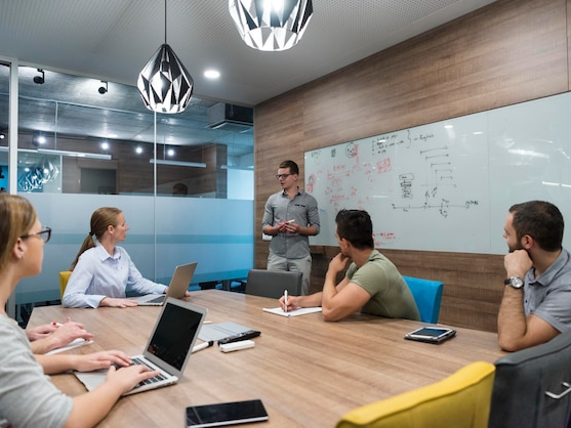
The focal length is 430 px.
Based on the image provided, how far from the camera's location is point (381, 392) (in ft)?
3.82

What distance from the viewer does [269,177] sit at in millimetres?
5432

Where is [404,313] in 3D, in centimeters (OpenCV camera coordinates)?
(59, 49, 210)

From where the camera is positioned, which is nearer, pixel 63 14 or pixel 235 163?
pixel 63 14

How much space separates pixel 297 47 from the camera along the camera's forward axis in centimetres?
392

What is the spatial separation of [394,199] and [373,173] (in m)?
0.36

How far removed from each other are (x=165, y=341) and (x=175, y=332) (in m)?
0.07

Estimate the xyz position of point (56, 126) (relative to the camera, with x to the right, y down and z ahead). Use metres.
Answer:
(-2.41, -0.93, 4.51)

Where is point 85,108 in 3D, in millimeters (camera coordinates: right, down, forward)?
(-2234, -1186, 4773)

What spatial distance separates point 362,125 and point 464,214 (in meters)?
1.40

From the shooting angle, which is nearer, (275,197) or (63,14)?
(63,14)

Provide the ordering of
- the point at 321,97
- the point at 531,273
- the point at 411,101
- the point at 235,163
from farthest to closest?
the point at 235,163, the point at 321,97, the point at 411,101, the point at 531,273

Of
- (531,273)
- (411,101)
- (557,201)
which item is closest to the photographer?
(531,273)

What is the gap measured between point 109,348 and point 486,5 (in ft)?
11.2

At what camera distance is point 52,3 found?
3132 millimetres

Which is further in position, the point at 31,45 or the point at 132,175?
the point at 132,175

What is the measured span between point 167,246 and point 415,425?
15.5ft

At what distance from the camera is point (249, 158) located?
5.72 meters

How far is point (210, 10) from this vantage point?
10.7 feet

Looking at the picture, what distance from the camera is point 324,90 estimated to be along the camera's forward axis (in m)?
4.64

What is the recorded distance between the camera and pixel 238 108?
5654 mm

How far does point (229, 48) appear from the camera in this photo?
3934 mm

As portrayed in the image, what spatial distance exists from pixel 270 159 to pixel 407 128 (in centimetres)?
210
